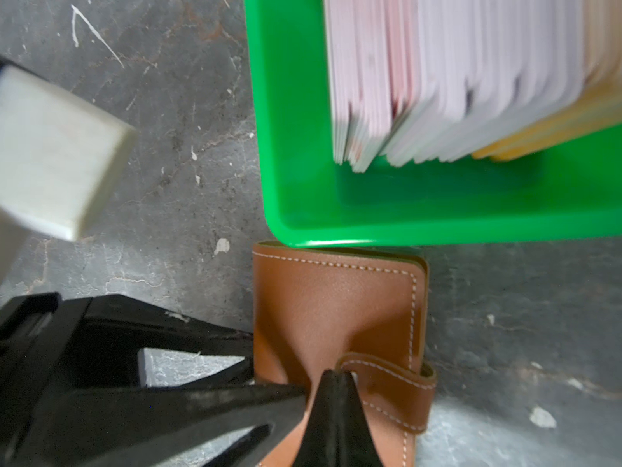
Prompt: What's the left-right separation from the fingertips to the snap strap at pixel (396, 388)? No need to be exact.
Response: Right: 23 millimeters.

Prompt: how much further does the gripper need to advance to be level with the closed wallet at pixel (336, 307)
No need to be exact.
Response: Approx. 18 millimeters.

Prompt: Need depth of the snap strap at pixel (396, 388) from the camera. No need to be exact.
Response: Approx. 96 millimeters.

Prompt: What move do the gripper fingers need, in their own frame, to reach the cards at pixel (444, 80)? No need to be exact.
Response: Right: 22 millimeters, then up: 90 millimeters, then back: 4 millimeters.

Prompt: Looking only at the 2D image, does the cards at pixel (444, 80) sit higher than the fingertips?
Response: Yes.

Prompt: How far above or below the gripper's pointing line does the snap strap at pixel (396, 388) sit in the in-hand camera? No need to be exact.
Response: Down: 3 millimeters.

